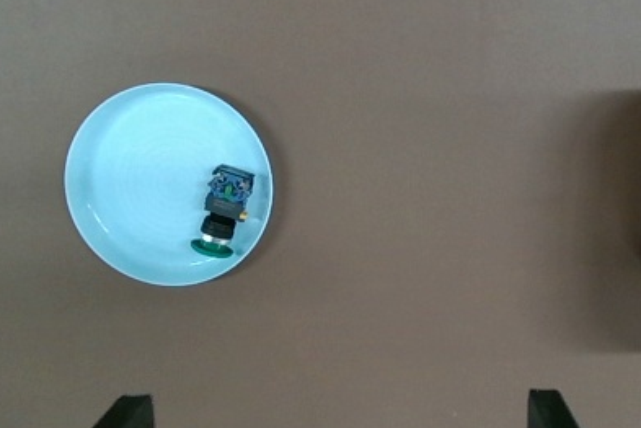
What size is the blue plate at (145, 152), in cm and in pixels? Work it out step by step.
Physical size ≈ 18.3 cm
Edges: (66, 184), (271, 184)
Size in the image = 271 − 66 = 205 px
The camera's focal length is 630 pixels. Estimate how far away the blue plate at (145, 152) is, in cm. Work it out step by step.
Distance from the camera = focal length × physical size / size in the image = 630 × 18.3 / 205 = 56.2 cm
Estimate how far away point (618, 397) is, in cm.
62.1
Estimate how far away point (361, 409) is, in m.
0.618
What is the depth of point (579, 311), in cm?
60.7
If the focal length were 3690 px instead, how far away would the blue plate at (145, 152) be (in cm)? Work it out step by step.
Distance from the camera = focal length × physical size / size in the image = 3690 × 18.3 / 205 = 329.4 cm
